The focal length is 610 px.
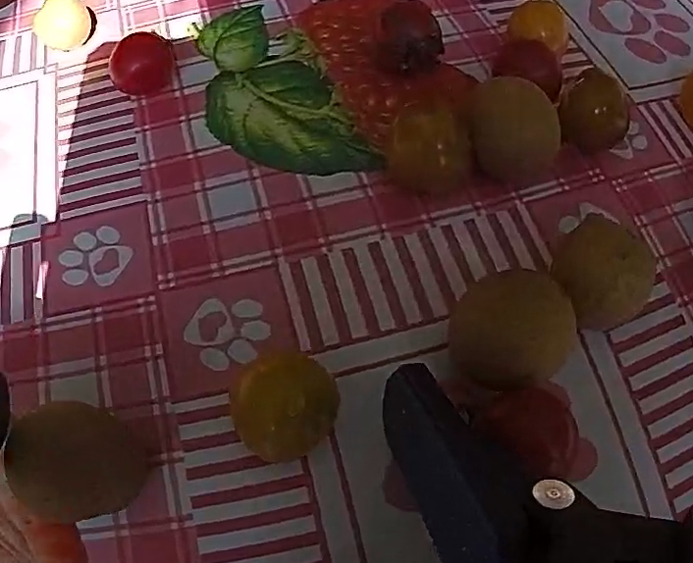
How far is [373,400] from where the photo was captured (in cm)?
13.0

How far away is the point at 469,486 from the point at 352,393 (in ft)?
0.16

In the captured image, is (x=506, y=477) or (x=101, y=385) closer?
(x=506, y=477)

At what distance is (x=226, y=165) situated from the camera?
159mm

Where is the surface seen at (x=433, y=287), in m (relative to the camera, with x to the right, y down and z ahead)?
(0.021, 0.002, 0.144)

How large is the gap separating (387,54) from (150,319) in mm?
99

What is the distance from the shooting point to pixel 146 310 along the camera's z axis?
137 millimetres

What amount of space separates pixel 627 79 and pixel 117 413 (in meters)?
0.18

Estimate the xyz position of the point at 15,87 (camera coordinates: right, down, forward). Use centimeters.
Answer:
(-10.9, -6.5, 17.3)

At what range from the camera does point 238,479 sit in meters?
0.12

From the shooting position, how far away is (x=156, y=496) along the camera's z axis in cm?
11.7

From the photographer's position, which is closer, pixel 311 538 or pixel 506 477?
pixel 506 477

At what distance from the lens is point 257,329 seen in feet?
0.45

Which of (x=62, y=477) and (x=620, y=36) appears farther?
(x=620, y=36)

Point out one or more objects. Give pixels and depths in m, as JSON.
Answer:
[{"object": "red tomato", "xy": [531, 428], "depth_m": 0.111}, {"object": "brown kiwi-like fruit", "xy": [75, 462], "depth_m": 0.102}, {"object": "yellow tomato", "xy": [283, 405], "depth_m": 0.113}]

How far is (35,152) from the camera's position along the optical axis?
0.522 ft

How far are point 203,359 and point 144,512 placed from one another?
0.04 m

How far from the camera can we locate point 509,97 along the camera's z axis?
0.14 meters
